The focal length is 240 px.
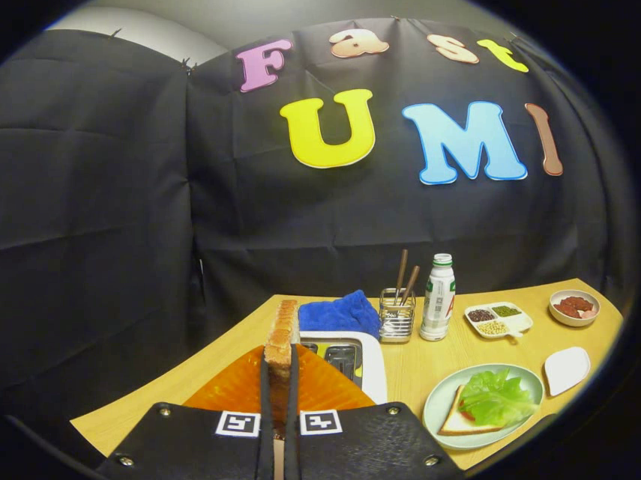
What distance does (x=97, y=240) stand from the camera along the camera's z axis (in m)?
0.474

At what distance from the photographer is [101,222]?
486mm

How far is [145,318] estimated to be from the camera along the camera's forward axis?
0.620 meters

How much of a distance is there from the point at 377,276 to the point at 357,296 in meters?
0.201

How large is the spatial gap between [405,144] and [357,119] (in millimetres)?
175

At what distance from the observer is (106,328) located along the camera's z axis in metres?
0.463

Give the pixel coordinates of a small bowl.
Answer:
(574, 307)

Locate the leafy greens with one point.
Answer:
(495,397)

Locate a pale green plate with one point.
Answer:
(439, 402)

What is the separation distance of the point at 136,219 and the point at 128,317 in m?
0.377

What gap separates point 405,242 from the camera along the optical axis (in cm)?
69.3

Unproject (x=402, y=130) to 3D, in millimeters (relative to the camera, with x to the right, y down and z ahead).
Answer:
(268, -383, 643)

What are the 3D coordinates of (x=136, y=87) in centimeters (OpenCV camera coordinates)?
(-64.5, -67.7, 50.5)

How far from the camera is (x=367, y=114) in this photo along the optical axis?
66.3 cm

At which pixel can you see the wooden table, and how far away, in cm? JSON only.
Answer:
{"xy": [411, 361], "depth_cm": 38.5}

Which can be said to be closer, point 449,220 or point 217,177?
point 449,220

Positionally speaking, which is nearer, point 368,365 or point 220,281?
point 368,365

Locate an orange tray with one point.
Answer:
[238,387]

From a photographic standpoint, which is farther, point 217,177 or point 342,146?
point 217,177

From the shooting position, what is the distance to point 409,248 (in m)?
0.692

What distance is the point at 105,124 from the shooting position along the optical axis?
437 millimetres

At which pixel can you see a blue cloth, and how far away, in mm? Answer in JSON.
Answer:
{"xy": [339, 314], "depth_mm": 509}

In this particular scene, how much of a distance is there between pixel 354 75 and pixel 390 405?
934 millimetres
